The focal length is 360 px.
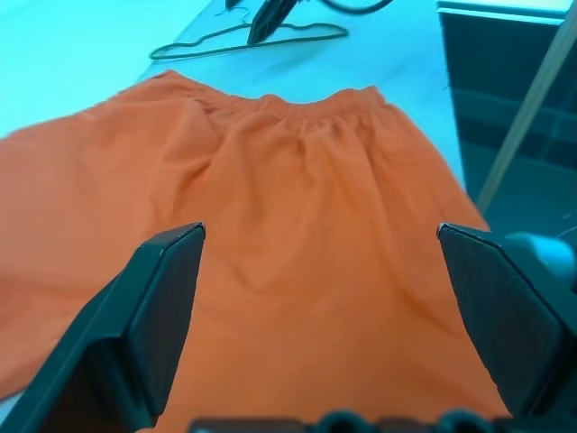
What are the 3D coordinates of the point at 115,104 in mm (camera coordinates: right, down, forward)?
(-189, -122, 383)

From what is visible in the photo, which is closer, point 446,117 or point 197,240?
point 197,240

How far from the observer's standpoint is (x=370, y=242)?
0.837 ft

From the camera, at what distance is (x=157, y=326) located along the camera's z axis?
2.68 inches

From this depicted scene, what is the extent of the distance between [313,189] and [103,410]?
0.810ft

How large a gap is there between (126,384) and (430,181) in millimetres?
269

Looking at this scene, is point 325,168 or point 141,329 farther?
point 325,168

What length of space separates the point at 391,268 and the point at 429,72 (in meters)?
0.29

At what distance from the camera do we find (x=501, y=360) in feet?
0.25

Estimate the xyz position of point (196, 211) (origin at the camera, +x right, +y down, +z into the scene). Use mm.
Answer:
(-77, -4, 293)

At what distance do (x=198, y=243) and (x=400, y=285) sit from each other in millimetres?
168

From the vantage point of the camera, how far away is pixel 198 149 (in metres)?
0.34

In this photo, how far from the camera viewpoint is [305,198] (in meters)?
0.29

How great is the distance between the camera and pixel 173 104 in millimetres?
374

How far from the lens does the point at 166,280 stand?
7.3cm

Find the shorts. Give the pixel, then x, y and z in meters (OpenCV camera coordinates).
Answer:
(297, 244), at (0.006, 0.020, 0.262)

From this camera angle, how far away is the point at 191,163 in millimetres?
325

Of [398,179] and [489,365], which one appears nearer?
[489,365]
